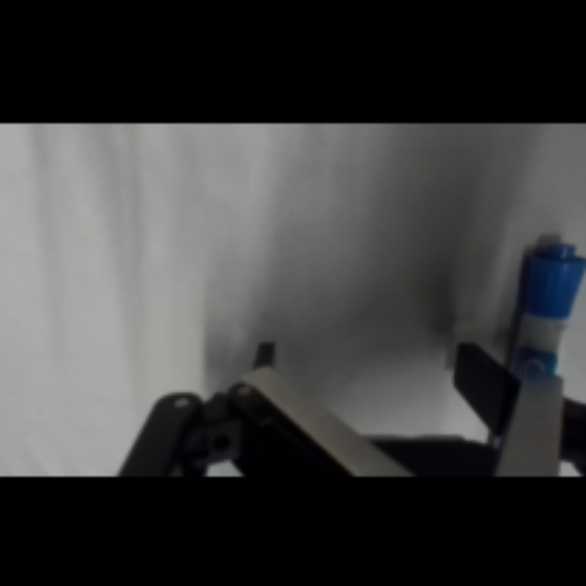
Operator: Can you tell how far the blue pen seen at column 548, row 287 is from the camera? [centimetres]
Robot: Approx. 13.6 cm
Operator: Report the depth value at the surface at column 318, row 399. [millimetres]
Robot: Approx. 173 mm
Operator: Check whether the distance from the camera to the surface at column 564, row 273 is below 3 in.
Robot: No
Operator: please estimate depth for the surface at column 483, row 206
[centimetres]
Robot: Approx. 13.9 cm
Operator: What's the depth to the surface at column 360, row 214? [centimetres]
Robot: Approx. 14.4 cm
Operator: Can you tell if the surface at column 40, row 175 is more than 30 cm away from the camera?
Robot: No
